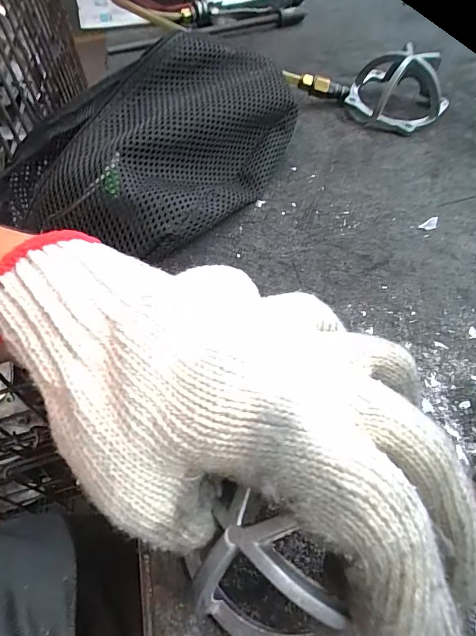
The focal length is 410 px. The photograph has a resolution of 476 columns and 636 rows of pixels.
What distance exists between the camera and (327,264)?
0.26 metres

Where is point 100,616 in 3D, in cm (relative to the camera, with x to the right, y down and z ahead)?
(-8.5, 18.6, 25.2)

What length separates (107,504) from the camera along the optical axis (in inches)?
4.50

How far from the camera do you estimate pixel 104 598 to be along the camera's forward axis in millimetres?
259

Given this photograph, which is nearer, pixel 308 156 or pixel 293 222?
pixel 293 222

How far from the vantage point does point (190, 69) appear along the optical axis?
30.6 centimetres

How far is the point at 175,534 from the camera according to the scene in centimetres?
12.0

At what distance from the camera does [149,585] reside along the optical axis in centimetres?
16.2

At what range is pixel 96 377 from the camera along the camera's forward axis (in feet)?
0.37

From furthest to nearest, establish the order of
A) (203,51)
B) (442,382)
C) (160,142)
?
1. (203,51)
2. (160,142)
3. (442,382)

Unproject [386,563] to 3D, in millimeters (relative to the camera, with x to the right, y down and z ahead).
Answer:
(36, 59, 97)

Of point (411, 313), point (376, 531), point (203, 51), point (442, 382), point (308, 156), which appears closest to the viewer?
point (376, 531)

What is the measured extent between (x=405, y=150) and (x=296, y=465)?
31.7 cm

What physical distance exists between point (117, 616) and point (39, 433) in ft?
1.05

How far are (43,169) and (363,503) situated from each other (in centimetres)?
28.5

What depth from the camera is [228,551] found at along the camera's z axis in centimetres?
11.9

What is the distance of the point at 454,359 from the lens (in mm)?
215

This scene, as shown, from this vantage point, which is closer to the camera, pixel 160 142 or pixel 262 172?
pixel 160 142

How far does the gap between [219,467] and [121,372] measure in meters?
0.04

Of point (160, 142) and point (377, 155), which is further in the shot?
point (377, 155)

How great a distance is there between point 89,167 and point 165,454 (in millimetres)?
209

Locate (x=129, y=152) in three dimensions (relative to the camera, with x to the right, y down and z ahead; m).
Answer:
(-0.070, -0.106, 0.261)

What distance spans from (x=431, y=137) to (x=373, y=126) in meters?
0.05
